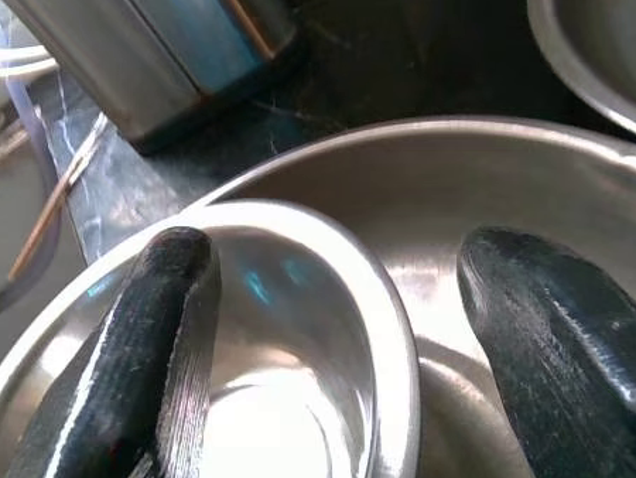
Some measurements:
### Would the small shiny steel bowl at (252,375) be more than 90 millimeters from the camera in this shot? Write 1 for yes and 0 for no.
1

### Who is nearer to the camera, the spot at pixel (433,173) or the spot at pixel (48,101)?
The spot at pixel (433,173)

### Check whether the distance from the camera to the spot at pixel (304,228) exceeds 320 millimeters. Write 1 for yes and 0 for no.
0

### Which object, the spot at pixel (621,60) or the spot at pixel (560,402), has more distance to the camera?
The spot at pixel (621,60)

### In this picture, how far from the camera is the spot at pixel (219,181)?
249 millimeters

### Checking: how far is the spot at pixel (48,101) from the small shiny steel bowl at (252,375)?
340 millimeters

### Tell me how far into the scene the spot at pixel (441,251) sits, measured from the camera.
162 millimeters

